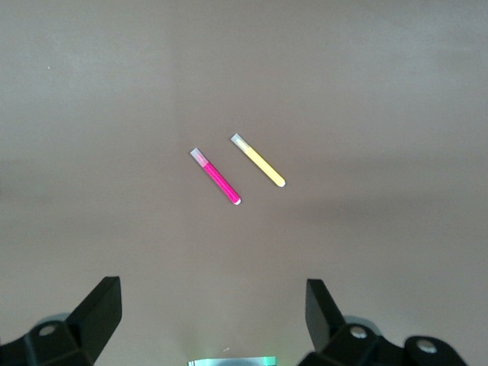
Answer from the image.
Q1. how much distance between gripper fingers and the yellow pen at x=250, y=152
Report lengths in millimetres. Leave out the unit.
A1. 425

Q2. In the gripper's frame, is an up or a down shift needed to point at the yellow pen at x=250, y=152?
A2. up

